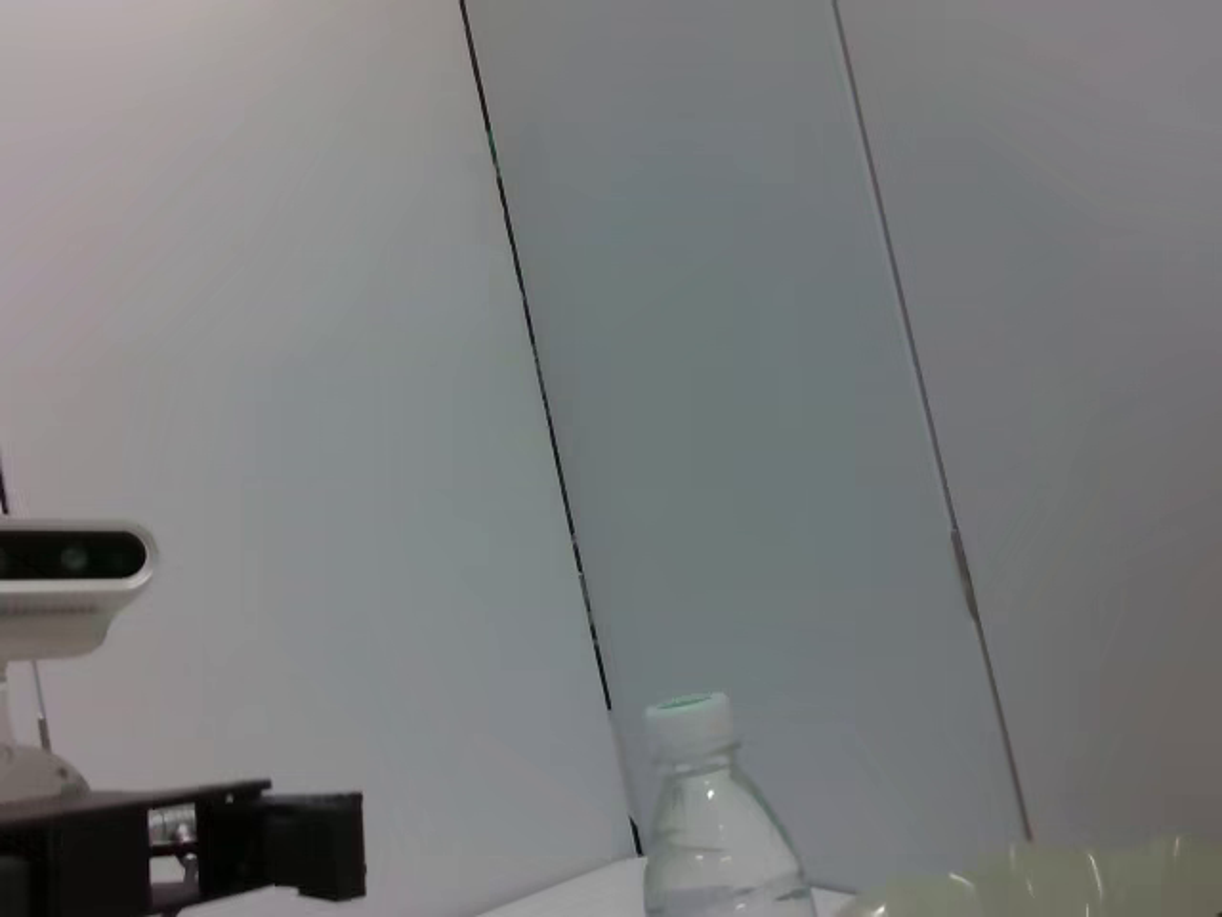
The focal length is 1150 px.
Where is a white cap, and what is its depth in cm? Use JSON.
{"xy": [690, 726], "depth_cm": 40.7}
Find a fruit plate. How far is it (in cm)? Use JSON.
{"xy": [1169, 877], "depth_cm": 51.8}
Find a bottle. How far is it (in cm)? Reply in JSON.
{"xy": [722, 860], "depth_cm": 39.6}
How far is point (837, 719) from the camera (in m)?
0.720
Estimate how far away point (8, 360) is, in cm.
76.9
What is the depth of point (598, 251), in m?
0.880
